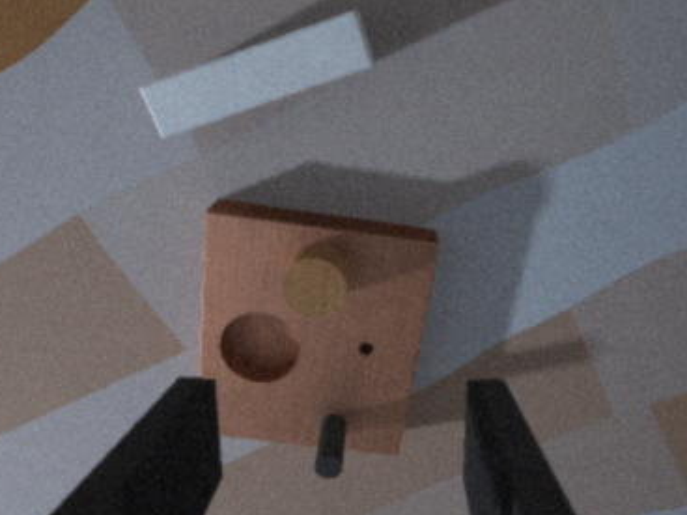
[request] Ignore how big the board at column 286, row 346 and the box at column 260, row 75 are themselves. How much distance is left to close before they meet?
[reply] Approx. 2.7 cm
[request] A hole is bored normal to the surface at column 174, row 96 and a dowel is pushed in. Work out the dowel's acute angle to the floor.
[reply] Approx. 90 deg
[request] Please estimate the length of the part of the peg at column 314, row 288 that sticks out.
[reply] Approx. 1.4 cm
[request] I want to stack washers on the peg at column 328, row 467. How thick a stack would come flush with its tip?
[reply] Approx. 2.4 cm
